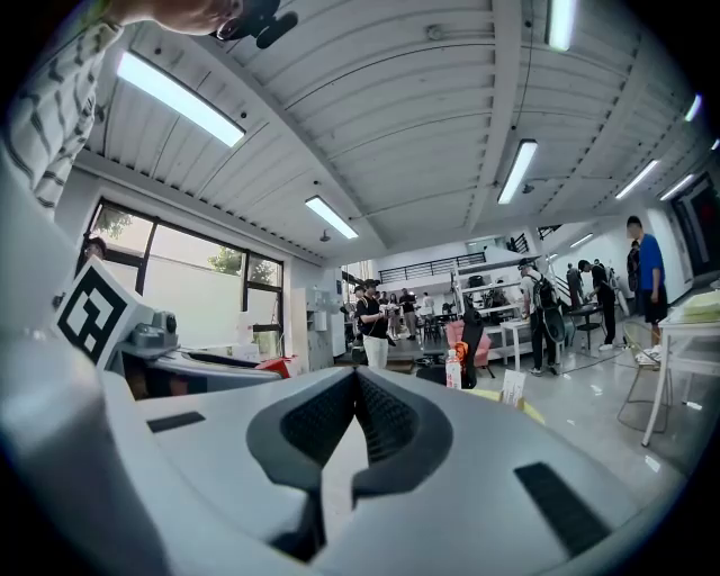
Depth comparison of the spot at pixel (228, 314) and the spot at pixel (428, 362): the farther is the spot at pixel (428, 362).
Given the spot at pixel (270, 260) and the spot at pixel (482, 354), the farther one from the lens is the spot at pixel (270, 260).
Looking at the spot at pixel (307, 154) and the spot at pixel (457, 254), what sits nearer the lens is the spot at pixel (307, 154).
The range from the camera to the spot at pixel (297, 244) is 12.1 ft.
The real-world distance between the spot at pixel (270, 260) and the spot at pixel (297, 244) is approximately 2.3 ft.
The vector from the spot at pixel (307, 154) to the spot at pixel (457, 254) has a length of 15.4 ft.
